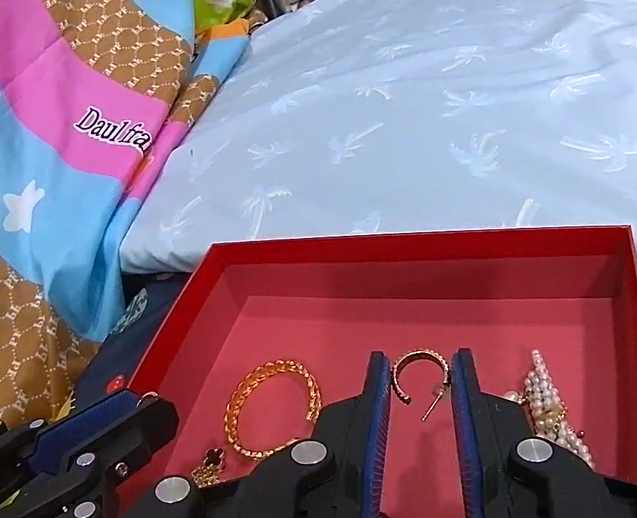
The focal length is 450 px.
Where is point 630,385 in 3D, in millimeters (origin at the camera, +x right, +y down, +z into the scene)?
(117, 50, 136)

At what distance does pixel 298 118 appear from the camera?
0.40 metres

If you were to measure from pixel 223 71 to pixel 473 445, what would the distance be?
613 millimetres

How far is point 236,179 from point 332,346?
0.18 meters

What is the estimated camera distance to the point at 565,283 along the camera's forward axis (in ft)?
0.63

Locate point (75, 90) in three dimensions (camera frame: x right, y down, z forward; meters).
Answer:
(-0.315, -0.202, 0.474)

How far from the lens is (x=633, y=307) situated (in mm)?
142

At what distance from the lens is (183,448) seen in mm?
238

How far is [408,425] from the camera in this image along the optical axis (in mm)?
194

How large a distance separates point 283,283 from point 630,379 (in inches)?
7.78

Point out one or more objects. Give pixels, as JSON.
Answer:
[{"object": "pearl bracelet", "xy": [546, 396]}, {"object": "single gold hoop earring", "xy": [416, 375]}]

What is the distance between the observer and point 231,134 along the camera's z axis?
1.410ft

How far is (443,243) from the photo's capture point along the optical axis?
0.21 meters

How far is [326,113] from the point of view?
15.05 inches

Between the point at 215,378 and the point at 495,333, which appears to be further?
the point at 215,378

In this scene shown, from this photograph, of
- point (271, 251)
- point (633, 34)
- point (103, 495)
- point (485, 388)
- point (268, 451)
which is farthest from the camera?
point (633, 34)

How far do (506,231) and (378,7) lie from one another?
57.8 centimetres

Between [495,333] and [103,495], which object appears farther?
[495,333]
